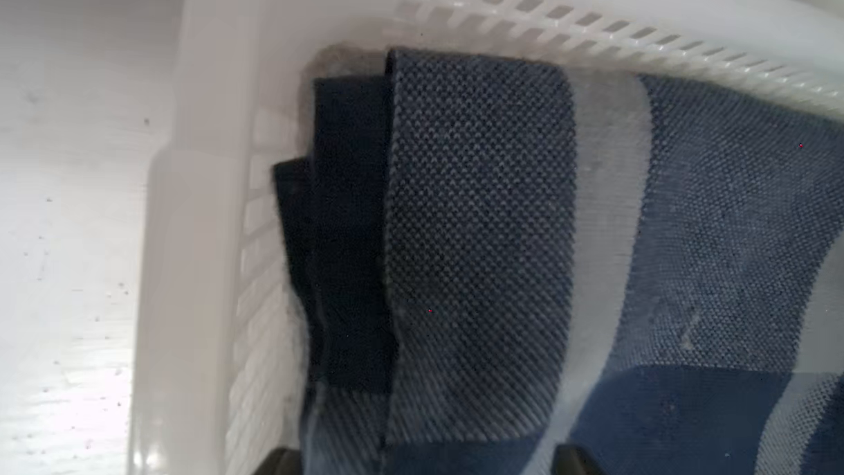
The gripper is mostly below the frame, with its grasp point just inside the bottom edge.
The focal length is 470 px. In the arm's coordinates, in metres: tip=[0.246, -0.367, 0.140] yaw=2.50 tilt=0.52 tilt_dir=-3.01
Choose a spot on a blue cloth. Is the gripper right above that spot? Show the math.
Blue cloth: at (688, 281)
Where the gripper would land: (325, 289)
Error right in the picture ≈ 0.107 m
Error up in the picture ≈ 0.017 m
Picture right, in the arm's axes = (cos(yaw), sin(yaw)) = (cos(2.50), sin(2.50)) = (-0.801, 0.598)
Picture up, in the arm's axes = (-sin(yaw), cos(yaw)) = (-0.598, -0.801)
Move = error right × picture right + error up × picture up = 0.107 × (-0.801, 0.598) + 0.017 × (-0.598, -0.801) = (-0.096, 0.050) m
Goal = tip + move = (0.246, -0.367) + (-0.096, 0.050) = (0.150, -0.317) m
Length of the move = √((-0.096)² + 0.050²) = 0.108 m
Lined up (within 0.02 m)? 0.108 ≥ 0.02, so no
